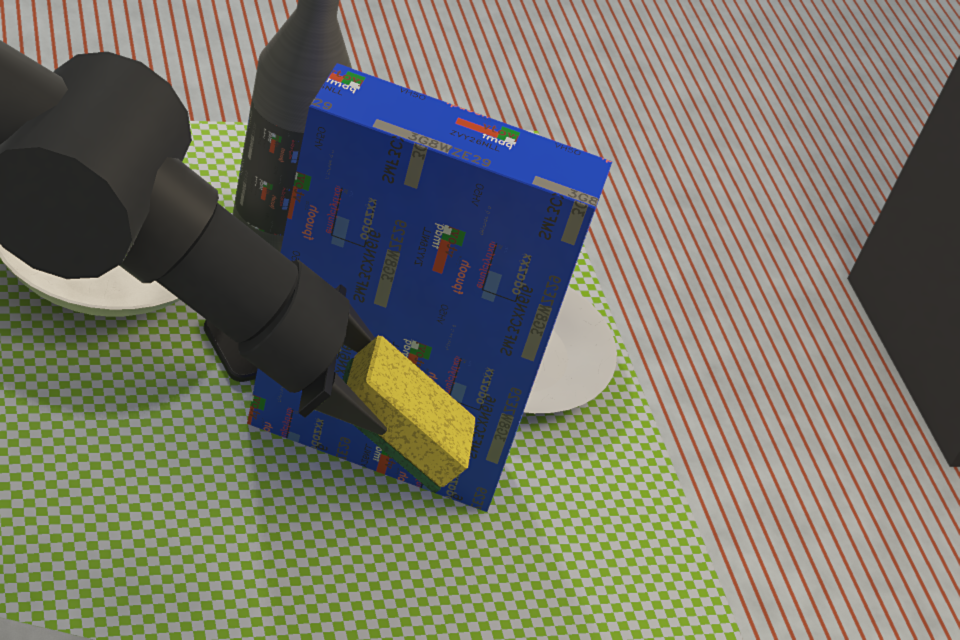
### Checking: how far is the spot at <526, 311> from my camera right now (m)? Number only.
1.19

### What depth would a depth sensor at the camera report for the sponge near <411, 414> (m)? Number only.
1.08

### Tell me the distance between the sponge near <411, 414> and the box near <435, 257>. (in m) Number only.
0.14

